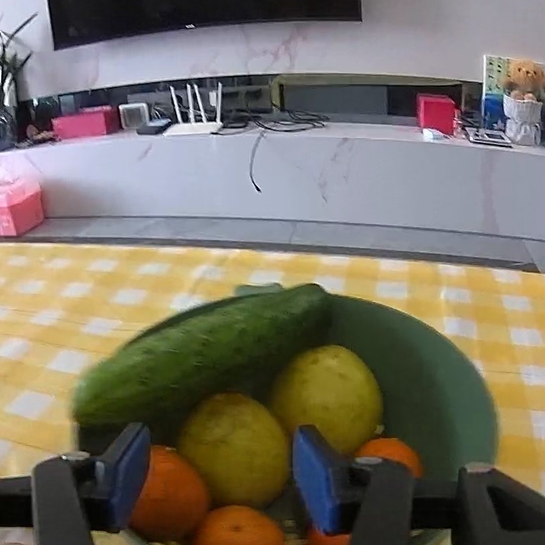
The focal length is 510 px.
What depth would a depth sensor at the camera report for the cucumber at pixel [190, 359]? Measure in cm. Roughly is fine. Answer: 23 cm
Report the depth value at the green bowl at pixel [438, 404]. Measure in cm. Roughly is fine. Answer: 25 cm
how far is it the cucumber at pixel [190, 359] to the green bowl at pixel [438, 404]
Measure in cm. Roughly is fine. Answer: 13 cm
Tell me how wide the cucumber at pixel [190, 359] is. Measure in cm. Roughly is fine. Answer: 4 cm
